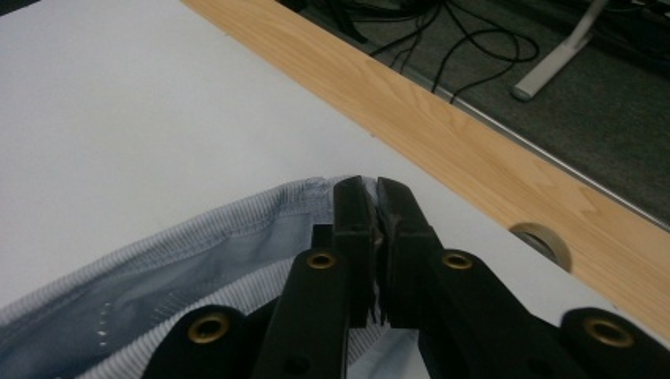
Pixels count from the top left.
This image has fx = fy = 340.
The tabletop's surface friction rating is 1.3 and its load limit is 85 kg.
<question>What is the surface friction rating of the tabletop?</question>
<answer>The tabletop's surface friction rating is 1.3.</answer>
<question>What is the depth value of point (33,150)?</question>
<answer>The camera is separated from point (33,150) by 27.5cm.</answer>
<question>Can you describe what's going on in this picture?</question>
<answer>A black two-fingered gripper is over a white surface with a light wood border, pinching the edge of a pale blue ribbed piece of fabric. A roll of tape seems to sit on the wood at the right. Beyond the table, dark cables and a pale metal leg can be seen on a dark carpeted floor.</answer>
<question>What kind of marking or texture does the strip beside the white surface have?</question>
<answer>It has a light wood grain running along its length.</answer>
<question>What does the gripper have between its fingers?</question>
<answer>The edge of some light blue fabric</answer>
